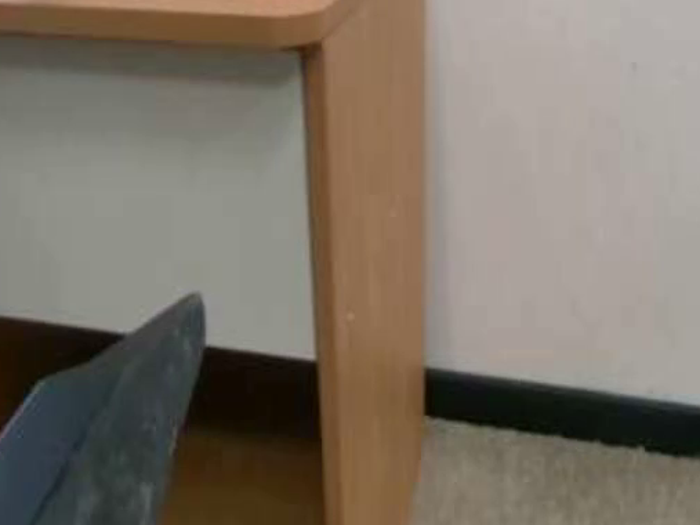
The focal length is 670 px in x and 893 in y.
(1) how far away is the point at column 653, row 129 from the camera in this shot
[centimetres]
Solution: 67.8 centimetres.
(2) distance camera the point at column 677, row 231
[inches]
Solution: 27.9 inches.
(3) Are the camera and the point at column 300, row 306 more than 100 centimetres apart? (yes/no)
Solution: No.
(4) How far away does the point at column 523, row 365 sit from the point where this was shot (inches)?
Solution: 32.2 inches.
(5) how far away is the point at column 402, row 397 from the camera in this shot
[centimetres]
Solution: 66.2 centimetres.
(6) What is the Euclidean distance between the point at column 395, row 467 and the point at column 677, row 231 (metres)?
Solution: 0.365 metres.
